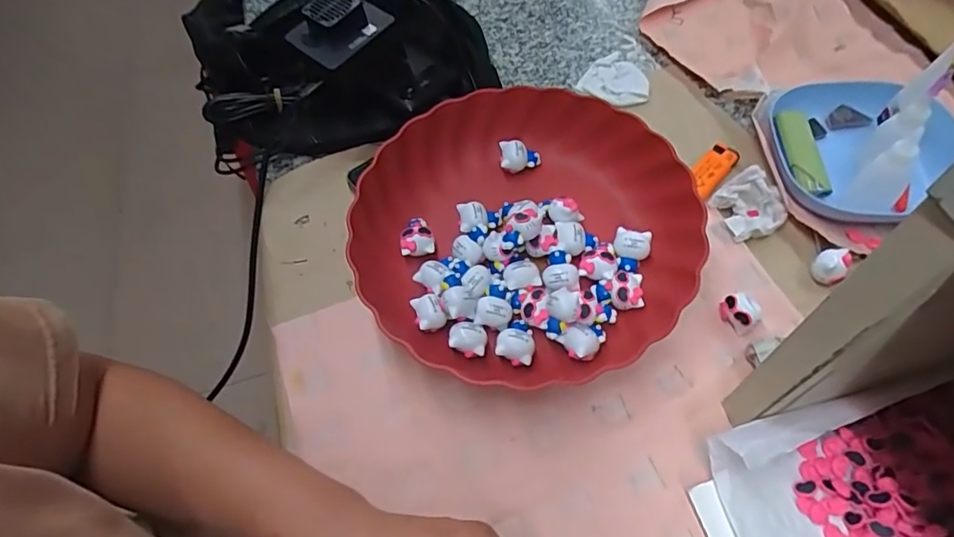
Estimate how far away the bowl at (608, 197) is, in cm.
40.6
